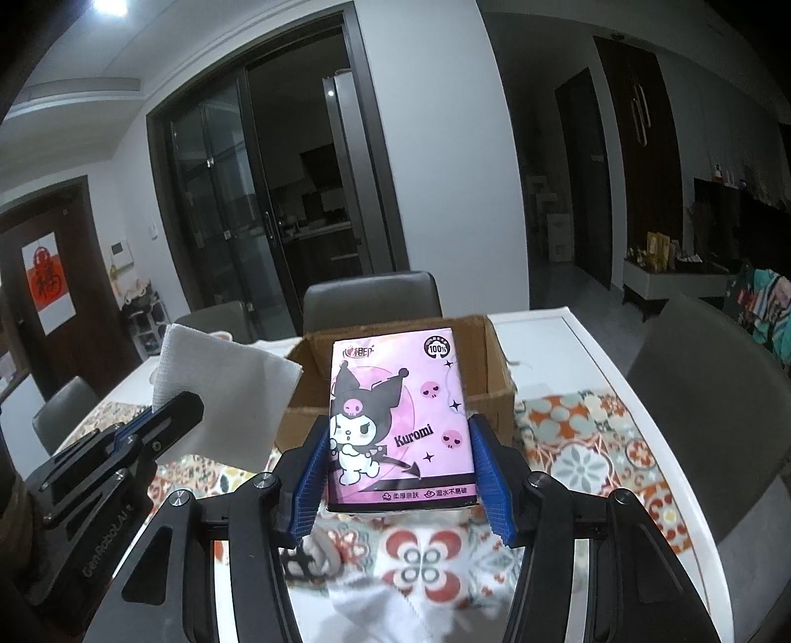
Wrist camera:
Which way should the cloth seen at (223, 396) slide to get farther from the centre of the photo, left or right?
left
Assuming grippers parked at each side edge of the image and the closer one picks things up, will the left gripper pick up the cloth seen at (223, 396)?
yes
